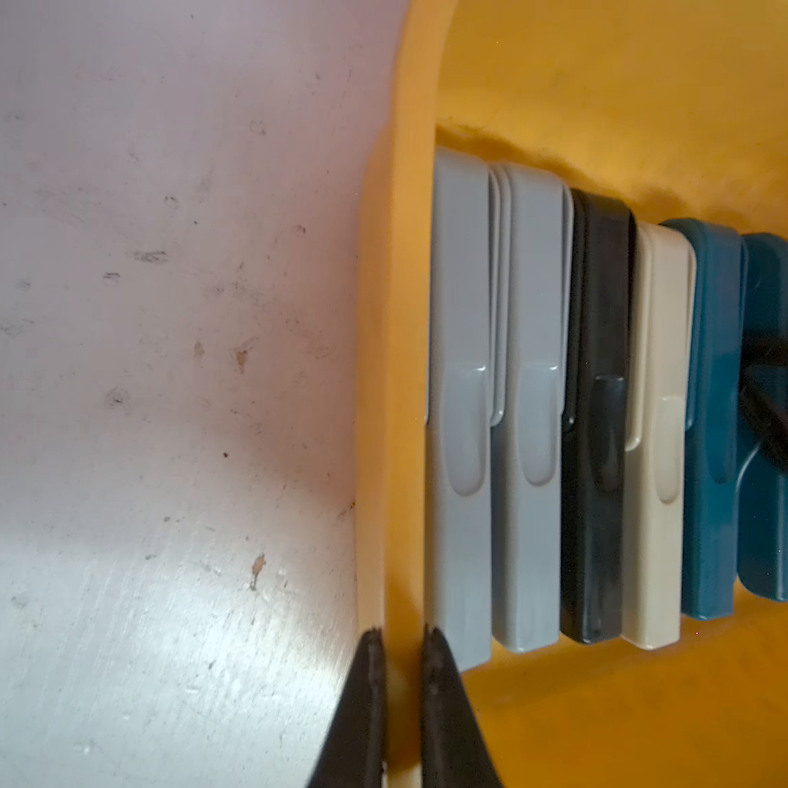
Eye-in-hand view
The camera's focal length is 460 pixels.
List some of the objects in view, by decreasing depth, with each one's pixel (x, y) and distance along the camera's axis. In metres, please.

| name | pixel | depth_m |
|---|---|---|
| beige plastic case | [664, 275] | 0.157 |
| black plastic case | [594, 415] | 0.151 |
| gray plastic case | [535, 210] | 0.135 |
| gray plastic case | [461, 402] | 0.131 |

